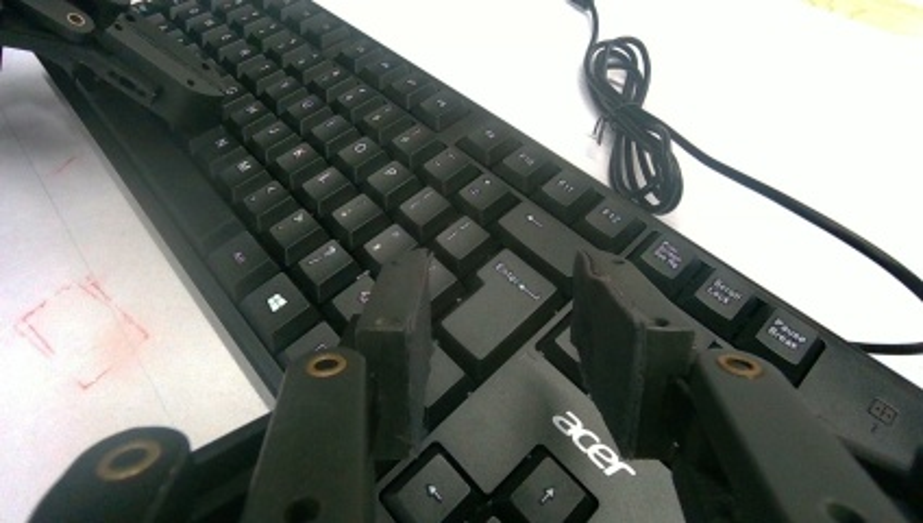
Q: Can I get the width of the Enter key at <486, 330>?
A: 2.0 centimeters.
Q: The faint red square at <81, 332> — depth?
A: 16.0 centimeters.
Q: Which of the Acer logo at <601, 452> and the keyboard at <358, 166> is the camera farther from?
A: The keyboard.
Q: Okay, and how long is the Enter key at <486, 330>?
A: 3.5 centimeters.
